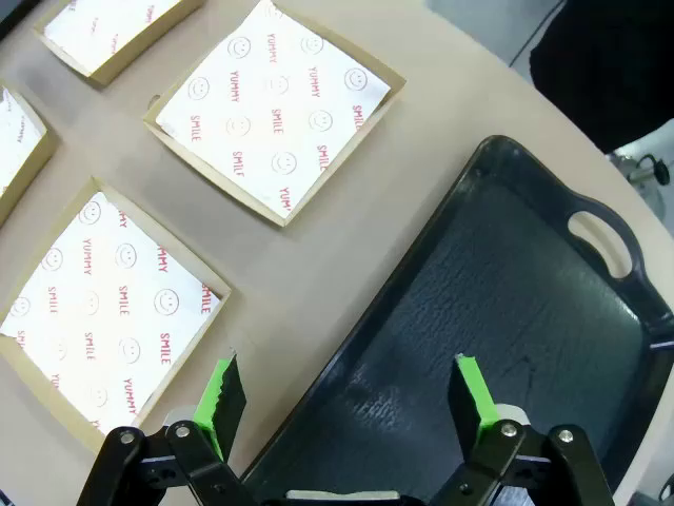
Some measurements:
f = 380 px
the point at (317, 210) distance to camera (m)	0.264
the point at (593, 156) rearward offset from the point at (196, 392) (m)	0.080
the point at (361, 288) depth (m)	0.259
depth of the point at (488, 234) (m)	0.273
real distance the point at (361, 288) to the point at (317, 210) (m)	0.062
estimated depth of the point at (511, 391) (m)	0.254
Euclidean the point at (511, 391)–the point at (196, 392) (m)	0.225
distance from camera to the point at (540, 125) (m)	0.308
